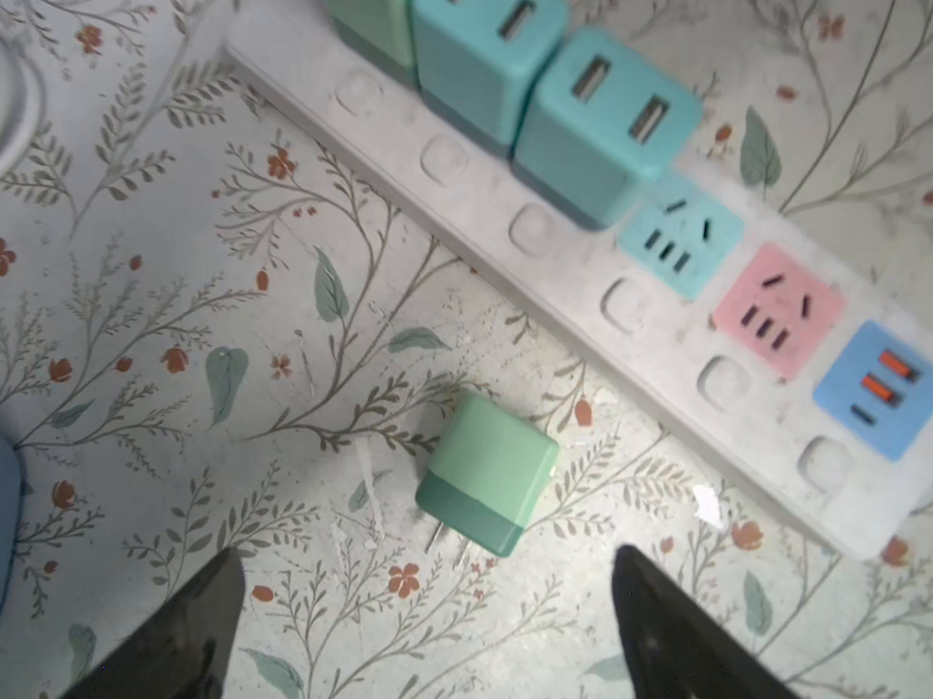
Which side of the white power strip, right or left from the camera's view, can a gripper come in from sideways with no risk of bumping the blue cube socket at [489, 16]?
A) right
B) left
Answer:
A
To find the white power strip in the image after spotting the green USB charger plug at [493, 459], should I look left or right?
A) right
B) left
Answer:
A
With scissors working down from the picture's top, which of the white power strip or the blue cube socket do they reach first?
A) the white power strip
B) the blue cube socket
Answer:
B
